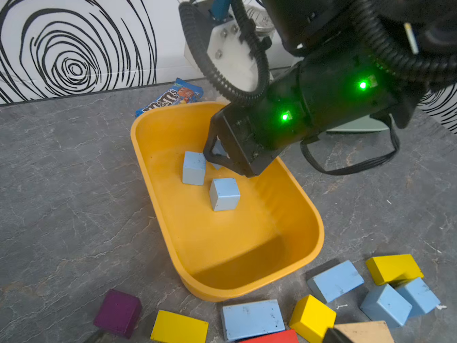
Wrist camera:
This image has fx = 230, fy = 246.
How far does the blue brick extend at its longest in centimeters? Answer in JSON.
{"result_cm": 6.1}
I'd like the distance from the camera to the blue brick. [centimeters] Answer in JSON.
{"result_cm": 22.8}
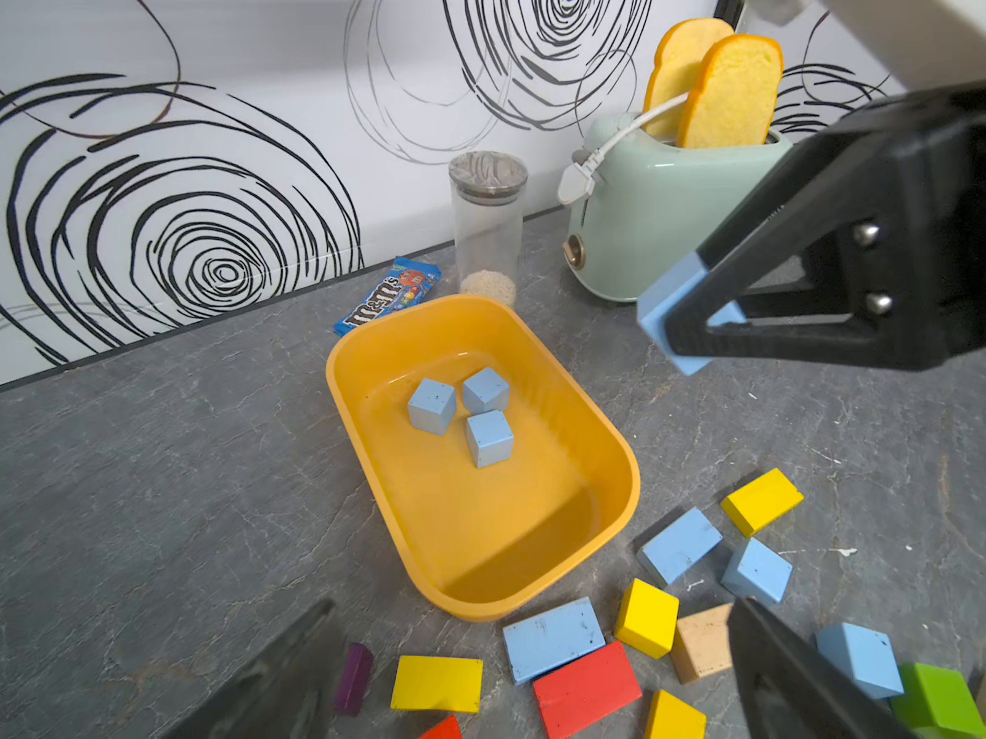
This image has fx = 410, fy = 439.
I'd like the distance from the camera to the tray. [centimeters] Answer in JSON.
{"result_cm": 31.2}
